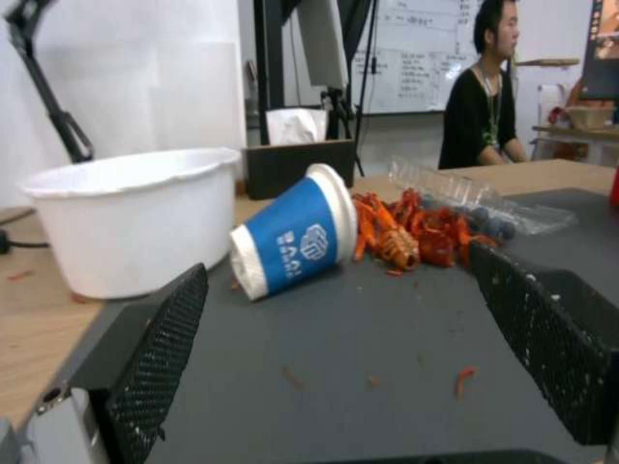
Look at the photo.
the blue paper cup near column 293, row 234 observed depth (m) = 0.31
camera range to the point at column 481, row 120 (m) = 1.81
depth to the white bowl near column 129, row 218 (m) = 0.30
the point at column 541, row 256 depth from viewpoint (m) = 0.36
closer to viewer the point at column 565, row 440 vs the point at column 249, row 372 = point at column 565, row 440
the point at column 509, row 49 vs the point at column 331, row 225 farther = point at column 509, row 49
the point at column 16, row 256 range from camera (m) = 0.45
